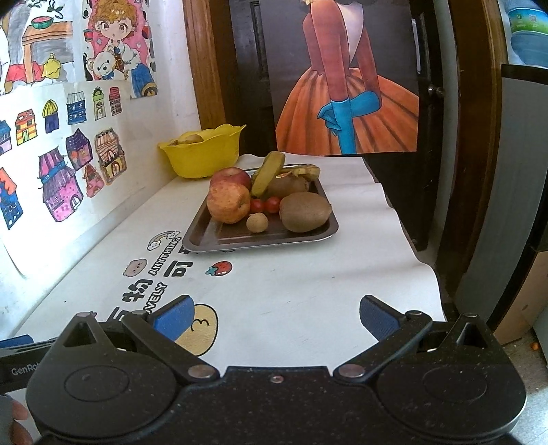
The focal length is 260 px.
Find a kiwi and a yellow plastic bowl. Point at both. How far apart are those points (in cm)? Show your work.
Kiwi: at (303, 211), depth: about 32.3 cm
Yellow plastic bowl: at (198, 160), depth: about 53.8 cm
Difference in the image plane: about 24.9 cm
Depth difference = 53.8 - 32.3 = 21.5 cm
Straight-line distance = sqrt(difference in the image plane^2 + depth difference^2) = sqrt(24.9^2 + 21.5^2) = 32.9 cm
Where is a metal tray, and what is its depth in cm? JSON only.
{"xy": [206, 233], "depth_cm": 37.3}
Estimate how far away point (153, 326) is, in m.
0.088
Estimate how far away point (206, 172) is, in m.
0.571
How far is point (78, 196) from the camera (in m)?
0.335
